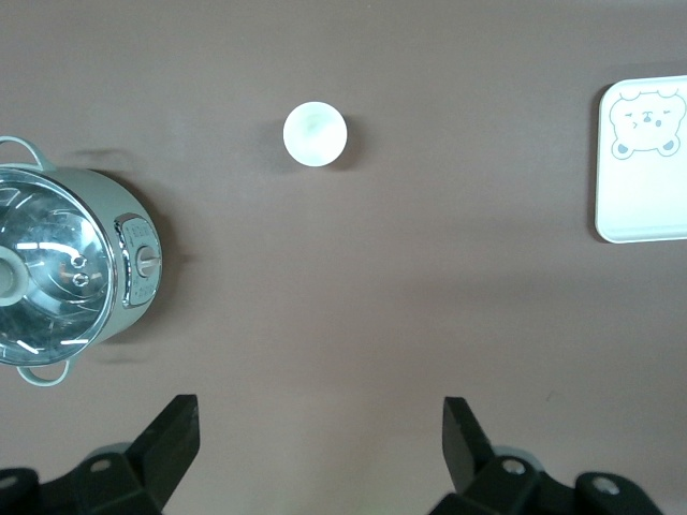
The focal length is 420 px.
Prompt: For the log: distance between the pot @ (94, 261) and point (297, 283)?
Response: roughly 27.2 centimeters

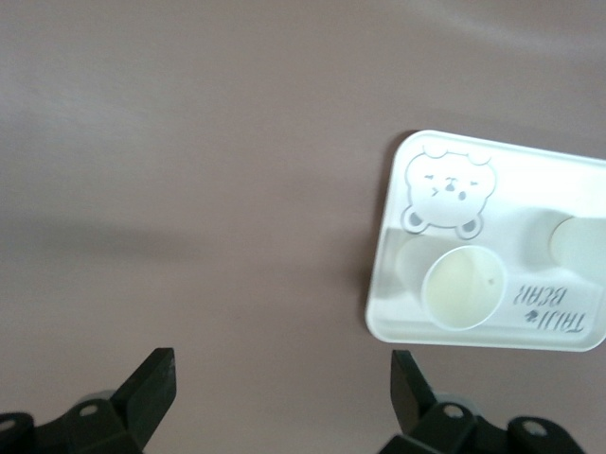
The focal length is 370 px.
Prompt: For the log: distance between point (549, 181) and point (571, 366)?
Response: roughly 23.9 centimeters

